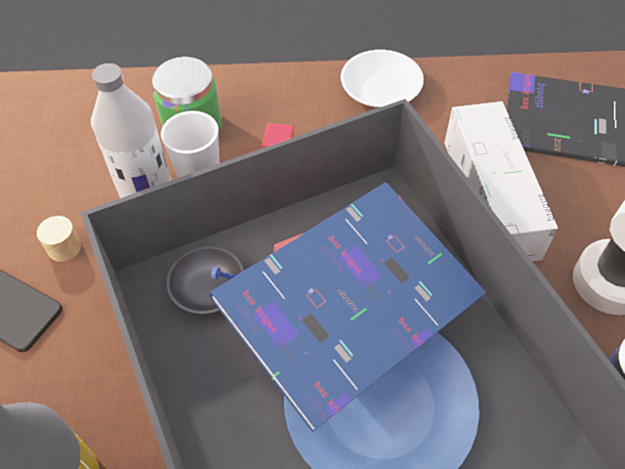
(1) The point at [361, 405] vs the bowl at [381, 78]: is the first one farther from the camera?
Solution: Nope
(2) The book at [346, 302] vs the cup at [190, 138]: is the first one farther from the camera?
Solution: Nope
(3) The point at [421, 329] vs the point at [379, 103]: is the first one farther from the camera?
Solution: Nope
(4) The point at [430, 114] vs the point at [115, 77]: is the first one farther from the camera?
Solution: Yep
(5) The point at [312, 195] vs the point at [523, 439]: is the first one farther from the camera?
Solution: Yep
